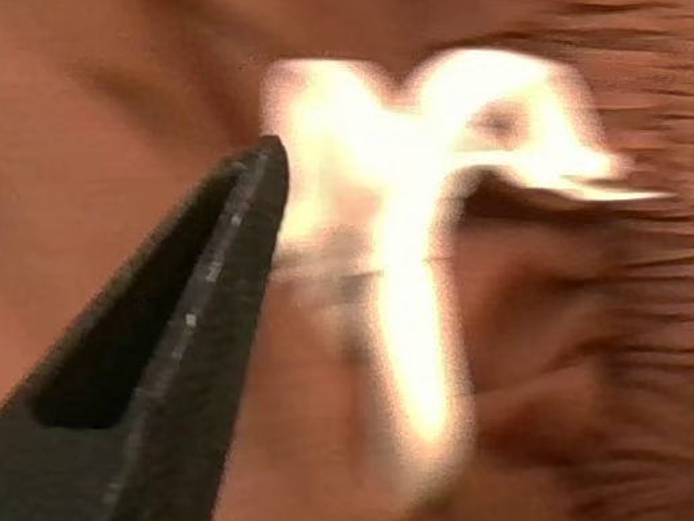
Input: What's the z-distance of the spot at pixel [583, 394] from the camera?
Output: 18cm
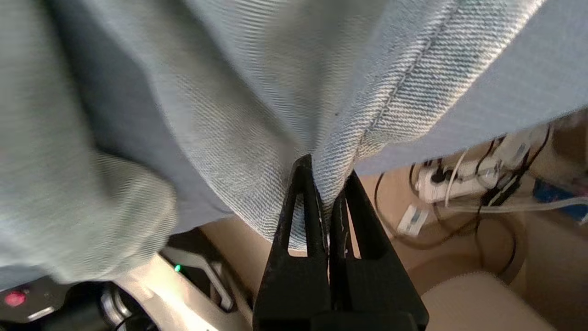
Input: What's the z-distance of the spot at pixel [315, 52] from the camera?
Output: 13cm
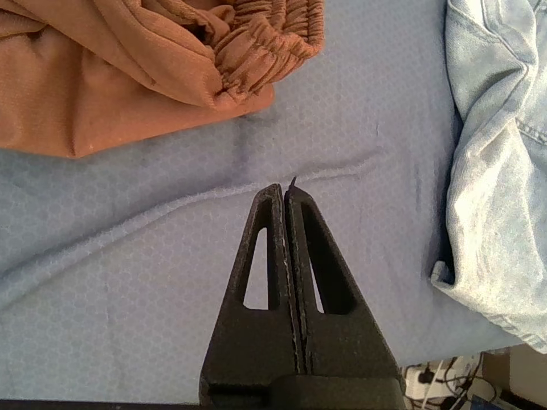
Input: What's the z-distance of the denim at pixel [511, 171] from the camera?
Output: 39cm
